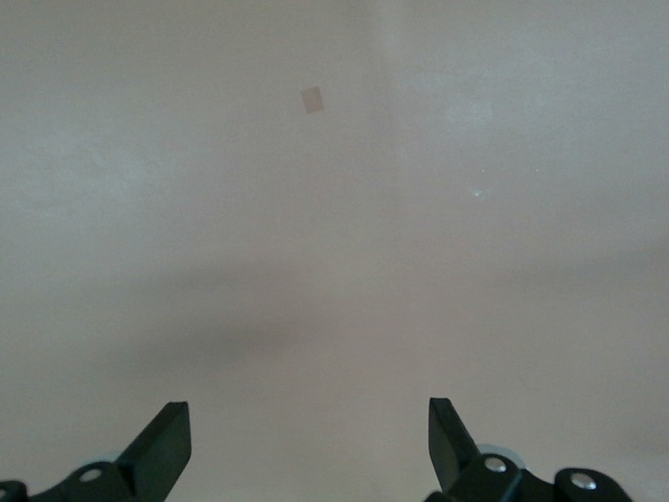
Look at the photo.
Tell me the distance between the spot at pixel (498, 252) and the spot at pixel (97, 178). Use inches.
It comes to 21.7 in.
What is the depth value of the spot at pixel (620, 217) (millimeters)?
Approximately 537 mm.
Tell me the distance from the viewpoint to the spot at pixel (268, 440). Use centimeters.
Roughly 60.7 cm.
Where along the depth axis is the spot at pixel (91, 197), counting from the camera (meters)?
I'd say 0.546 m.
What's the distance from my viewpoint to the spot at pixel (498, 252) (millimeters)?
I'd estimate 549 mm.
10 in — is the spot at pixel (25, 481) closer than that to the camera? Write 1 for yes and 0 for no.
0
